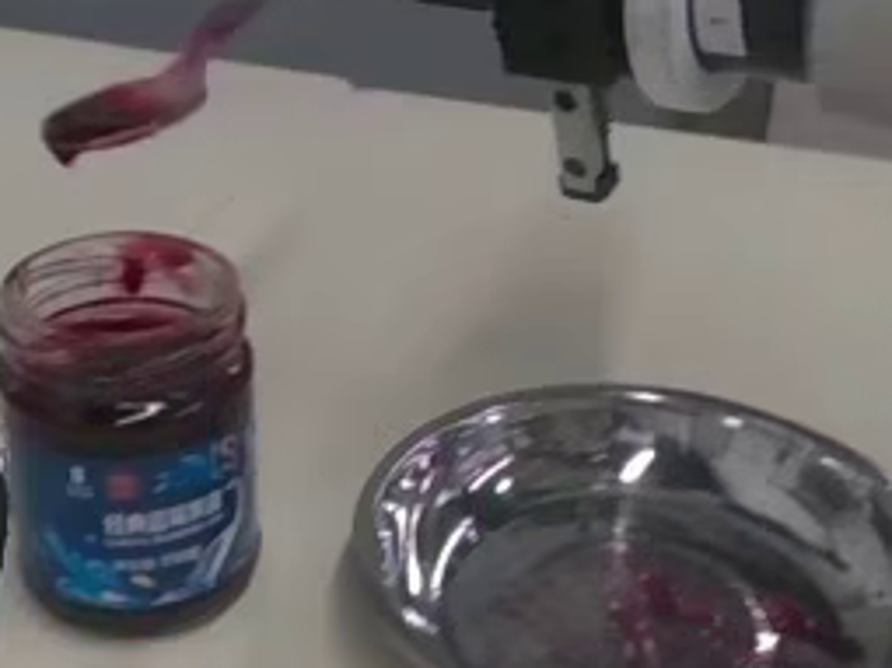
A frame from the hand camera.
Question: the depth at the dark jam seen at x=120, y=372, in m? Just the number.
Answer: 0.284

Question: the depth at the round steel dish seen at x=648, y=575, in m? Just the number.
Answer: 0.340

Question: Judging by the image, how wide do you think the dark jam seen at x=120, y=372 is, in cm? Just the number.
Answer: 5.1

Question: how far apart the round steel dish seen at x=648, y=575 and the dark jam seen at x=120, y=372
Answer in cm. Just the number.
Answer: 14.1

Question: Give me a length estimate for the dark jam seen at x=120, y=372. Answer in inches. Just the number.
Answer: 3.5

